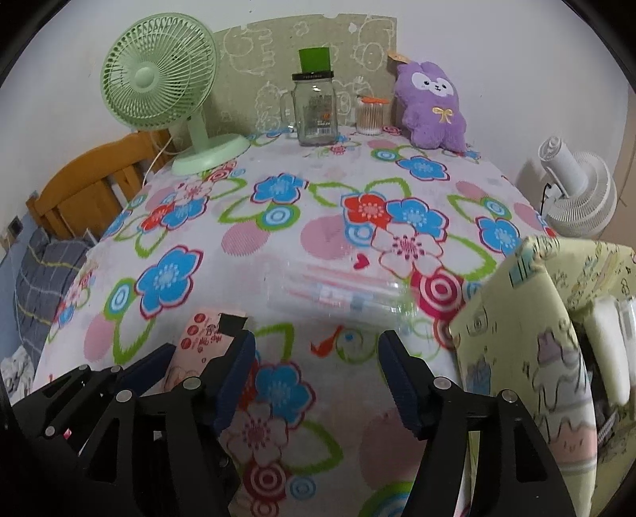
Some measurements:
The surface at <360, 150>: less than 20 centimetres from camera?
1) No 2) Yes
1
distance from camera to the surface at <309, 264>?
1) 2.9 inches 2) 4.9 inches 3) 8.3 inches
3
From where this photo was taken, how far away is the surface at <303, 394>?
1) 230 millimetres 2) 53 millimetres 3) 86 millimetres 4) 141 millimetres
4
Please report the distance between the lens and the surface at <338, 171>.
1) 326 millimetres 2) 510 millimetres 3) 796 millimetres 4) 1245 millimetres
1
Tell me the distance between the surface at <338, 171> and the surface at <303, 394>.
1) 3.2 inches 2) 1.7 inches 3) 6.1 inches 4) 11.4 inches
4
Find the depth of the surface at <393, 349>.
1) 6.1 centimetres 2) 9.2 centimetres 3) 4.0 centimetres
2
